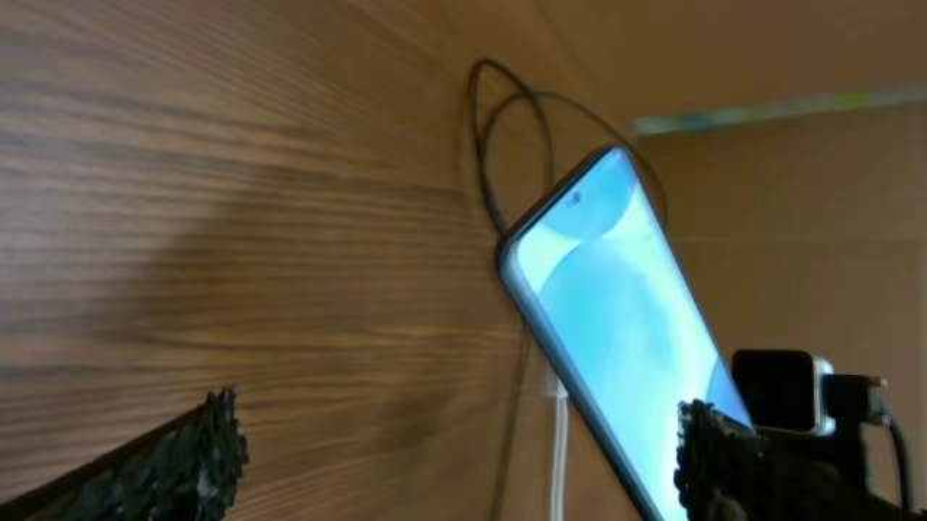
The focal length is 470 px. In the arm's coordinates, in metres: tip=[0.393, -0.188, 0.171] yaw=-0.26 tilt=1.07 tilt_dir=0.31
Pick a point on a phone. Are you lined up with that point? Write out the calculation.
Phone: at (590, 274)
Spot straight below the gripper: (95, 347)
Offset right in the image ≈ 0.062 m
Offset up in the image ≈ 0.032 m
Image right, in the arm's axes = (cos(yaw), sin(yaw)) = (cos(-0.26), sin(-0.26)) = (0.966, -0.257)
Image up, in the arm's axes = (-sin(yaw), cos(yaw)) = (0.257, 0.966)
Move = offset right × image right + offset up × image up = 0.062 × (0.966, -0.257) + 0.032 × (0.257, 0.966) = (0.068, 0.015) m
Goal = tip + move = (0.393, -0.188) + (0.068, 0.015) = (0.461, -0.173) m
Distance to move = √(0.068² + 0.015²) = 0.070 m
Lined up (within 0.02 m)? 0.070 ≥ 0.02, so no
